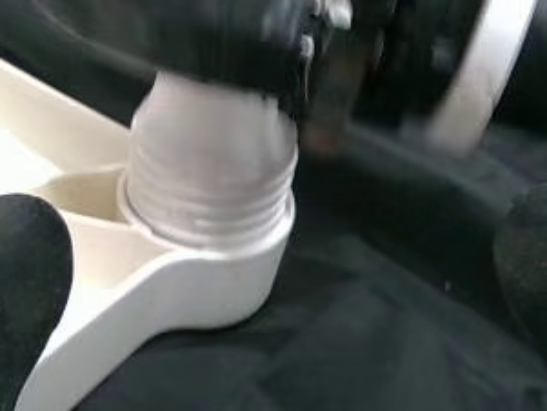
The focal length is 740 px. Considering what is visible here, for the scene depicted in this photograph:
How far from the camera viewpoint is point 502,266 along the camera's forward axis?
10.4 centimetres

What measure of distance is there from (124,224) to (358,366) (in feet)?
0.265

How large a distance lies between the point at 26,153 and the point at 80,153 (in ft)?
0.059

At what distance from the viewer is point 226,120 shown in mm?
185

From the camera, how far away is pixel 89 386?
0.645ft

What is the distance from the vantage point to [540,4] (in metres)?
0.165

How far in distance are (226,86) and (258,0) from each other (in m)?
0.021

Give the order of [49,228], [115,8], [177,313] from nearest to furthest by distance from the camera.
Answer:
[49,228], [115,8], [177,313]

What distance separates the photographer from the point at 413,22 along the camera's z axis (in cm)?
15.8

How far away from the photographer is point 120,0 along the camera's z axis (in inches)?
6.06

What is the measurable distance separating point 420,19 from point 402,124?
0.097ft

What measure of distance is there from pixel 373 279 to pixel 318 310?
0.080 ft

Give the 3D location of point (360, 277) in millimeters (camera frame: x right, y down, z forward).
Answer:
(29, 24, 251)

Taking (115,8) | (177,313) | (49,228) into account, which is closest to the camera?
(49,228)

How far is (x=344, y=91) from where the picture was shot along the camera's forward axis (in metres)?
0.171

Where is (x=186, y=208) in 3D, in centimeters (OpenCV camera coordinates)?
(-2.4, 0.1, 20.5)

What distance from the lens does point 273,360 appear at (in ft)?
0.720

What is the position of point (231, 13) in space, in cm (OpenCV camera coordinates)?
(-0.8, -3.9, 15.0)

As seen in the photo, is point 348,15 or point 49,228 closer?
point 49,228

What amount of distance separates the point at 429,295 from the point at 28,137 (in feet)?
0.465

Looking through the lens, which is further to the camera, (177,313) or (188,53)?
(177,313)

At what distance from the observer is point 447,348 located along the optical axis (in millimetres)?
231
